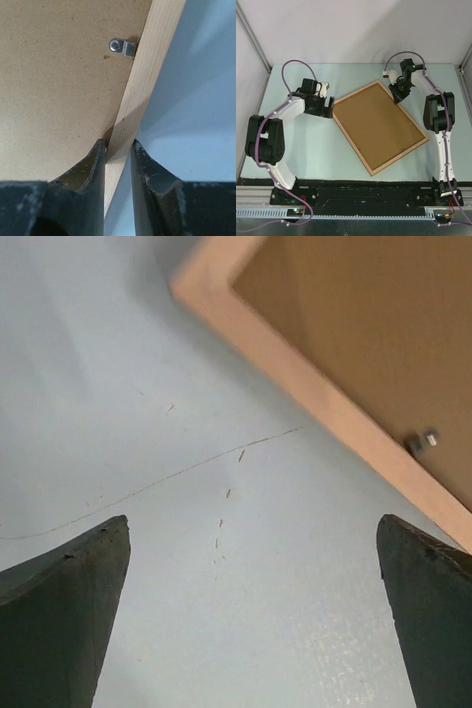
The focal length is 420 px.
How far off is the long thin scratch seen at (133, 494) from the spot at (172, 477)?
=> 2.0 cm
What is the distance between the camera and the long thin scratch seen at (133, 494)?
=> 19.6 cm
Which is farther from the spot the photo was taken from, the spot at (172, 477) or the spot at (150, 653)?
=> the spot at (150, 653)
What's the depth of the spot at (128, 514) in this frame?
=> 19.9 cm
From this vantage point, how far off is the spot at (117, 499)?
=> 19.6 cm
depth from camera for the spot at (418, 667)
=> 11.0 cm
